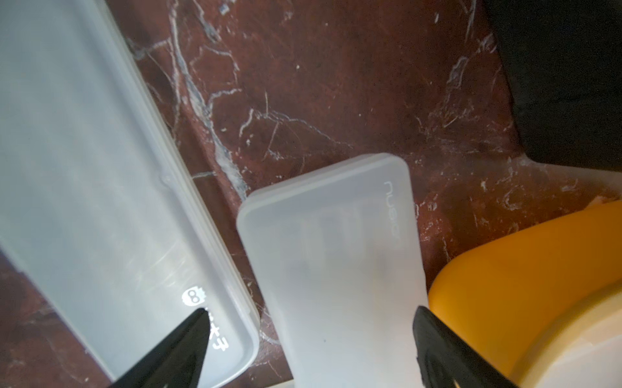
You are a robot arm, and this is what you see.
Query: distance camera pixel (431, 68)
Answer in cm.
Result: 12.4 cm
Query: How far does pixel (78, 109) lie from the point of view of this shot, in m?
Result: 0.091 m
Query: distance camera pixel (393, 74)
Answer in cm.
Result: 12.1 cm
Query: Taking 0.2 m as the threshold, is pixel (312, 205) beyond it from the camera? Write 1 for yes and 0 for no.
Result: 0
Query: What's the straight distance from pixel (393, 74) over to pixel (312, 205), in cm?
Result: 8.9 cm
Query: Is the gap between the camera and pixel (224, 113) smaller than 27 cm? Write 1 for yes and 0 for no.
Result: 1
